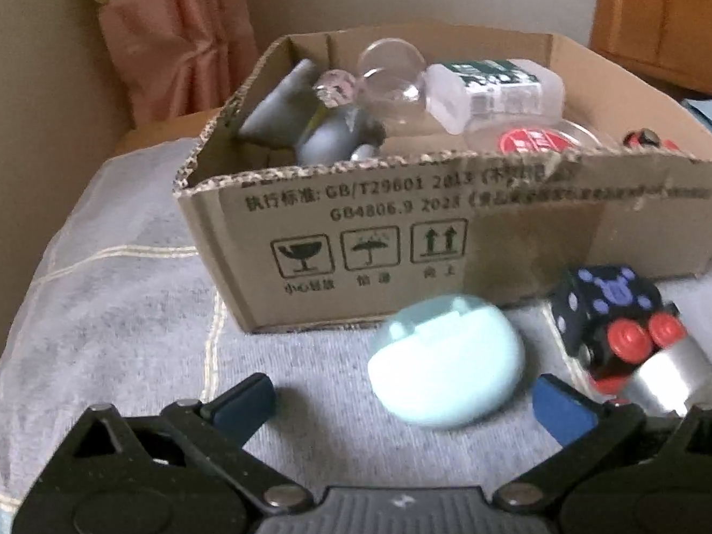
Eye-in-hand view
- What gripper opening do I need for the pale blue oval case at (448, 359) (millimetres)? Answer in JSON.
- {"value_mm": 56}
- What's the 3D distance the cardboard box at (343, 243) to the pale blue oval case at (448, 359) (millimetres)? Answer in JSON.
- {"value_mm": 54}
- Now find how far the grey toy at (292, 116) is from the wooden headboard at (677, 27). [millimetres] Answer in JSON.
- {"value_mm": 835}
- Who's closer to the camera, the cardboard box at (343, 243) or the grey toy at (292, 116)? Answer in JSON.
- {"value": "cardboard box"}
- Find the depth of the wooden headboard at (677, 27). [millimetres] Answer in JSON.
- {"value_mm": 538}
